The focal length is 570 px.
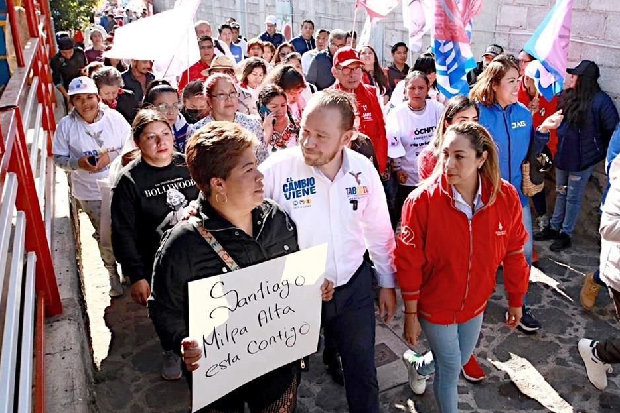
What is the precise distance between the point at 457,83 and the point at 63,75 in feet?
22.7

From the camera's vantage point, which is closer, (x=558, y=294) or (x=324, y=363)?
(x=324, y=363)

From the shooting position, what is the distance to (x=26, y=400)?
212 centimetres

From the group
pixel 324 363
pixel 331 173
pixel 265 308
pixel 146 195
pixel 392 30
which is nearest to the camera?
pixel 265 308

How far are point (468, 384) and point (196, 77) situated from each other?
5.35 metres

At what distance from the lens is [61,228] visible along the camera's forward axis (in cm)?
481

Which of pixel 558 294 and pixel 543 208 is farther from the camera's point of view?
pixel 543 208

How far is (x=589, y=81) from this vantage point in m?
5.57

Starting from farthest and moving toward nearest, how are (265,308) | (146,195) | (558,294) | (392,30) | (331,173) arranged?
(392,30) → (558,294) → (146,195) → (331,173) → (265,308)

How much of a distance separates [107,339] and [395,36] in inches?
306

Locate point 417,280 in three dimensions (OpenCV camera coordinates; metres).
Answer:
(0.54, 0.37, 2.85)

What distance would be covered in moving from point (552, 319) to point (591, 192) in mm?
2194

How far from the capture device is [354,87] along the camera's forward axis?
5112mm

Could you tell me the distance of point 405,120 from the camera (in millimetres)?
5071

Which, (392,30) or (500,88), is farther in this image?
(392,30)

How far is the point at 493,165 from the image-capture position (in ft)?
9.20

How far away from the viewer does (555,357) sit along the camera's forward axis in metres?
4.00

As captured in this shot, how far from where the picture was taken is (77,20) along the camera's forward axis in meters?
15.3

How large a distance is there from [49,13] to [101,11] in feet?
63.0

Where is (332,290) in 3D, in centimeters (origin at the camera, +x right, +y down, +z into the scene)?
(11, 40, 268)

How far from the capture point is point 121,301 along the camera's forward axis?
4.92 metres

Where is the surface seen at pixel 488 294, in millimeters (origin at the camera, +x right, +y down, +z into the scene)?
(919, 452, 2927)

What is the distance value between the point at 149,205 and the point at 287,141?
1.29 m
